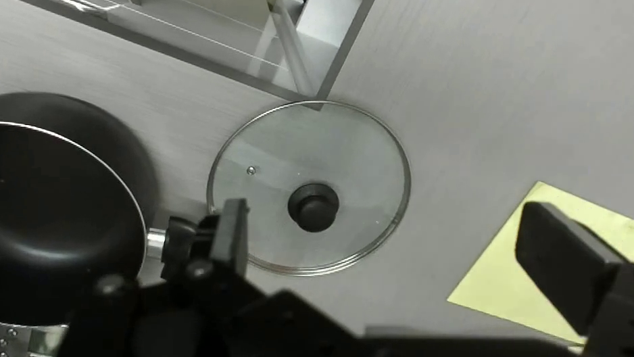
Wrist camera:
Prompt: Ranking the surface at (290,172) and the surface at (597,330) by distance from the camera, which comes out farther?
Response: The surface at (290,172)

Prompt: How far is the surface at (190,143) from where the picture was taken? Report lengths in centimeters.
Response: 55.9 cm

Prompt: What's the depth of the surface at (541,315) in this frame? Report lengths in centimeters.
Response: 78.7 cm

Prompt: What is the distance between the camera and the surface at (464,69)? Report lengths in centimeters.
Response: 56.1 cm

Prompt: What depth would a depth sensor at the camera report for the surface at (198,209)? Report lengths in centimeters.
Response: 60.6 cm

